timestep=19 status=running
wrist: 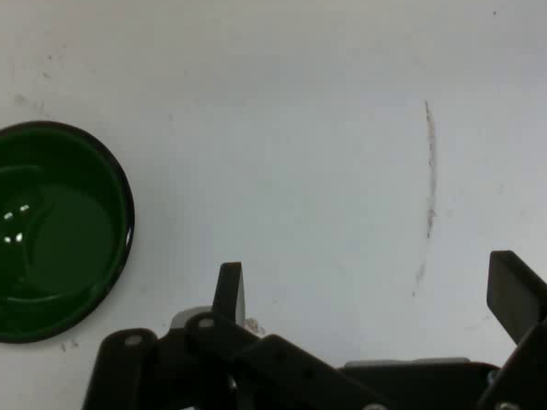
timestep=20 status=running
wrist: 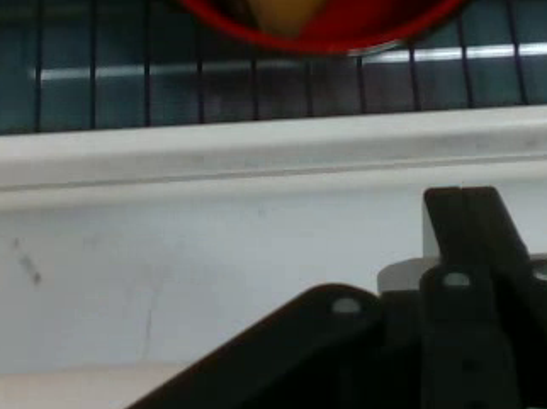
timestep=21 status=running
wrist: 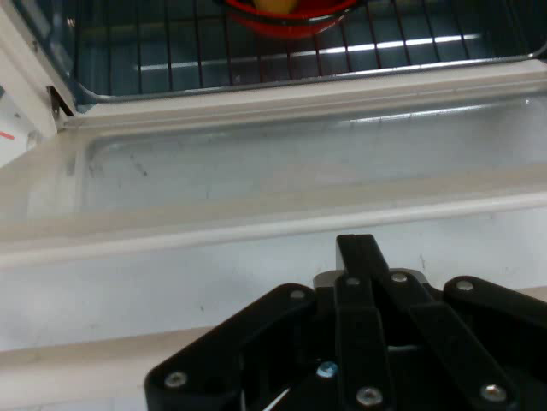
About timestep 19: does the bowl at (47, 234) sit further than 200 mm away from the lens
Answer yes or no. Yes.
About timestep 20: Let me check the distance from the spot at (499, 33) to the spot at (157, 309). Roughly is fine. Somewhere around 194 mm.
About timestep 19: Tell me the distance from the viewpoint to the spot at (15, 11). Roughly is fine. Roughly 450 mm from the viewpoint.
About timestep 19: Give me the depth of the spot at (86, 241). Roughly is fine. Estimated at 386 mm.
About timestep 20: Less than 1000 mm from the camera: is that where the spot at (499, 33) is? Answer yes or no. Yes.
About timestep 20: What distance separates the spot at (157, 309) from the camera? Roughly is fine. Somewhere near 429 mm.
